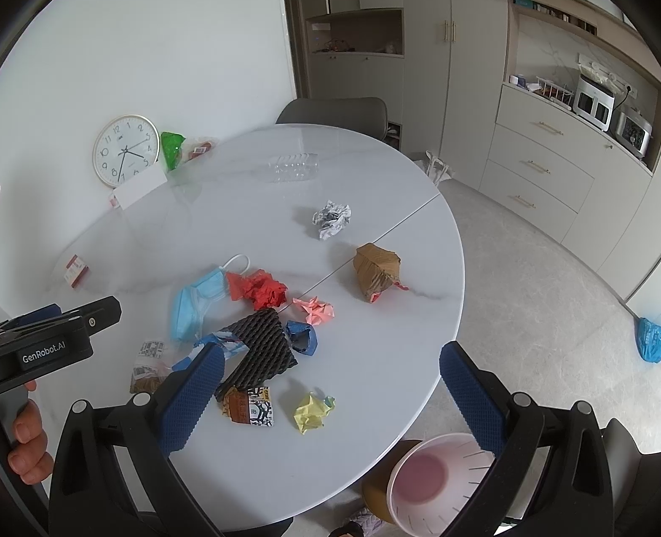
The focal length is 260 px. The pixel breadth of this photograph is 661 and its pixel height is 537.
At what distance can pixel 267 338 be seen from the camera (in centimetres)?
33.0

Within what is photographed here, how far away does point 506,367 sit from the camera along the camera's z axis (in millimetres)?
945

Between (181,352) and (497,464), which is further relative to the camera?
(181,352)

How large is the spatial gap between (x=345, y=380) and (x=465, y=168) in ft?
6.403

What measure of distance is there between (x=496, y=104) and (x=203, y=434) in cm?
201.5

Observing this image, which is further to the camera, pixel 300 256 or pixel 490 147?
pixel 490 147

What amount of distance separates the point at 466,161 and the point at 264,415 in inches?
79.87

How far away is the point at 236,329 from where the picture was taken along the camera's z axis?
338mm

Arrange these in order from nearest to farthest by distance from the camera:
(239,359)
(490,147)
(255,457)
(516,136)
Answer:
(255,457) < (239,359) < (516,136) < (490,147)

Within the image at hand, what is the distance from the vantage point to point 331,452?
24.7cm

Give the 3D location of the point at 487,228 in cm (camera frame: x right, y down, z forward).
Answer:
(106.3, -27.4, 151.9)

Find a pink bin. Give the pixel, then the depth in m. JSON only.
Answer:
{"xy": [437, 483], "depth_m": 0.489}

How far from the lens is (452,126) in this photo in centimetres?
155.7

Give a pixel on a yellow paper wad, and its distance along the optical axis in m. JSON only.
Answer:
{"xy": [311, 413], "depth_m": 0.266}

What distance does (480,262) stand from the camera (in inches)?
52.98

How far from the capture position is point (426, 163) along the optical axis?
6.119 feet

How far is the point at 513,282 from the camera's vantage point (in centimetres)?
123.5

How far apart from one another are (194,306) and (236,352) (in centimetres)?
12.1

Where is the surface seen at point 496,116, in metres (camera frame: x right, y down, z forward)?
(1.096, -1.012, 1.235)
